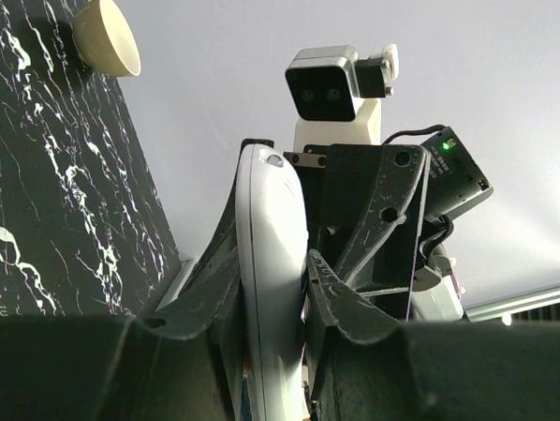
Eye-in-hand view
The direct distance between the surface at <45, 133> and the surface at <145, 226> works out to 23.6 centimeters.
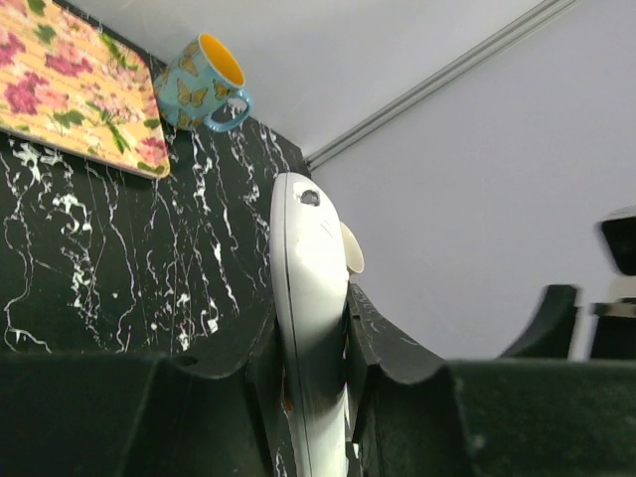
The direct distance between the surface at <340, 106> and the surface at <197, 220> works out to 50.1 centimeters.
